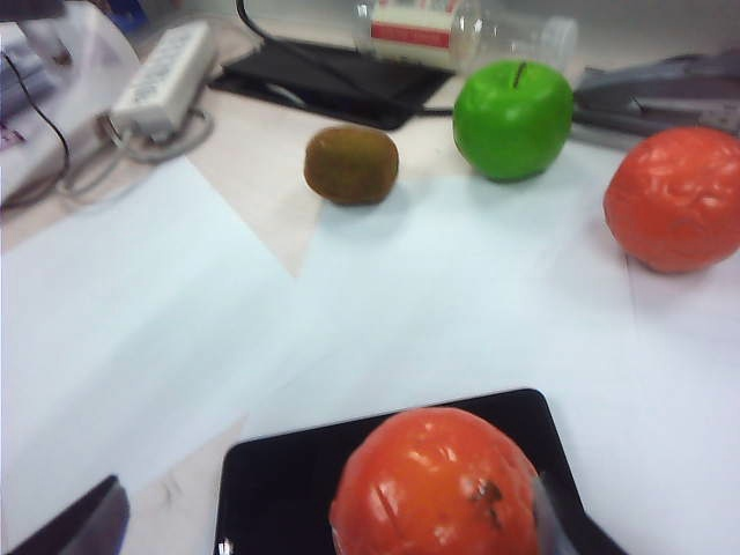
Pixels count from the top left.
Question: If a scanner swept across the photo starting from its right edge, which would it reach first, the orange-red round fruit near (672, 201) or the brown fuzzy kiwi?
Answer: the orange-red round fruit

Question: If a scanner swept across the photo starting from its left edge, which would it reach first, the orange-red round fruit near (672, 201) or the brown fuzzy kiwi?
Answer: the brown fuzzy kiwi

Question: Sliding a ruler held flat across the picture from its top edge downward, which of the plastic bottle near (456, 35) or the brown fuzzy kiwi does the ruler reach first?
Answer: the plastic bottle

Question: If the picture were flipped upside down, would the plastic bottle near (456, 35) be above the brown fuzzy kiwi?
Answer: no

